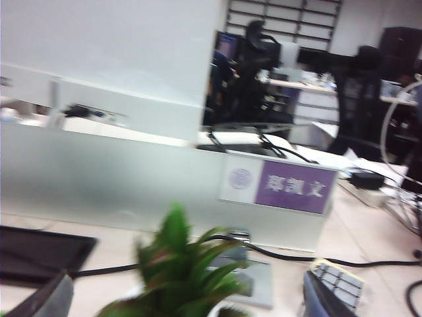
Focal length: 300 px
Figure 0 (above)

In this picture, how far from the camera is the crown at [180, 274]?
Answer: About 6.9 inches.
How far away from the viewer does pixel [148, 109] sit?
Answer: About 23.3 inches.
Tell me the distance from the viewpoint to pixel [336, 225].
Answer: About 25.2 inches.
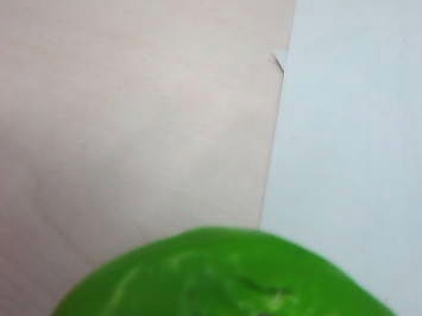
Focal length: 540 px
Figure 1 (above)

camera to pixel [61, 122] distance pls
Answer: About 8.5 inches.
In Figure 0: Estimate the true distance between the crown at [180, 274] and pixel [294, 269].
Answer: About 14.3 inches.
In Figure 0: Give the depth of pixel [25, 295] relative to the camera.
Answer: About 14.6 inches.
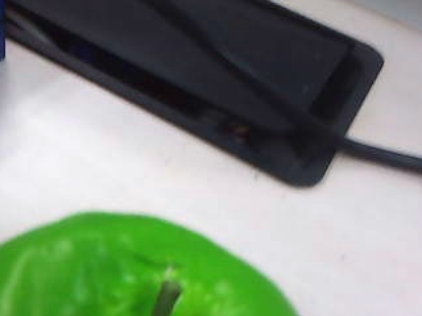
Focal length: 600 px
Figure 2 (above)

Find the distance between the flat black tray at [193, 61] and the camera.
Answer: About 9.9 inches.
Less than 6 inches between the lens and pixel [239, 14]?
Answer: No.
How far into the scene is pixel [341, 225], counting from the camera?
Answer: About 8.5 inches.
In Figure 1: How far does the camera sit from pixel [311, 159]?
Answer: About 7.9 inches.
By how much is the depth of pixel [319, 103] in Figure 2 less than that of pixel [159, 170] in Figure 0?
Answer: 9.3 inches.
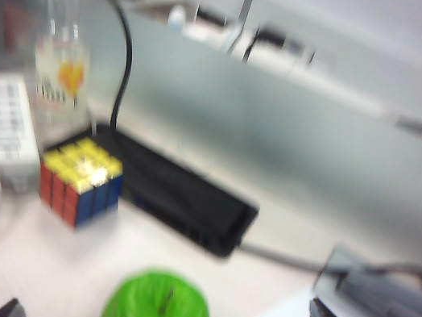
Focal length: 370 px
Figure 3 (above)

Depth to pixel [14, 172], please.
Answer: About 14.3 inches.
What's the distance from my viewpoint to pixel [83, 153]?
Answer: About 14.8 inches.
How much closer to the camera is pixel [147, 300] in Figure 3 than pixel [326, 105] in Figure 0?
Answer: 140.1 inches.
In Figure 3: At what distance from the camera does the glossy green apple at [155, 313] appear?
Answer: About 9.7 inches.
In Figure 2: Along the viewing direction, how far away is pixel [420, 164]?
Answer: About 9.5 inches.
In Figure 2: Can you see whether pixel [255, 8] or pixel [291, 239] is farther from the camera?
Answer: Pixel [255, 8].
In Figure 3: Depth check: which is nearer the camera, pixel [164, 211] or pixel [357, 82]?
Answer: Pixel [164, 211].
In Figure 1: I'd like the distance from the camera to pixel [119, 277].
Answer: About 3.9 inches.
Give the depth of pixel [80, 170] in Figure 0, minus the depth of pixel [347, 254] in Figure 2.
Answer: 11.4 inches.
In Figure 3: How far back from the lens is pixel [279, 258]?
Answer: About 16.1 inches.
